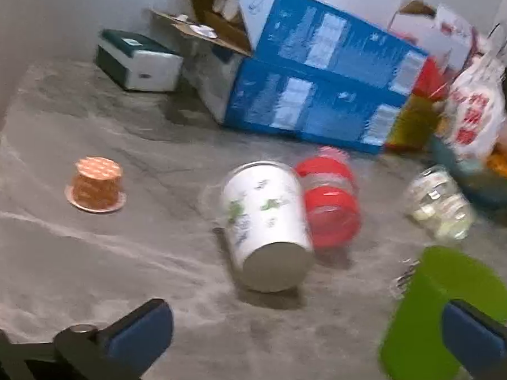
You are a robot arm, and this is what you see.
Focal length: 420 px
Q: Estimate the width of the white paper cup located at x=260, y=202: is it below 10 centimeters?
A: yes
Q: Going by the image alone, is the white paper cup located at x=260, y=202 on the right or the left of the green plastic cup located at x=417, y=360?
A: left
Q: Where is the white paper cup located at x=260, y=202 vertically in the frame compared to the green plastic cup located at x=417, y=360, up or down?
A: up
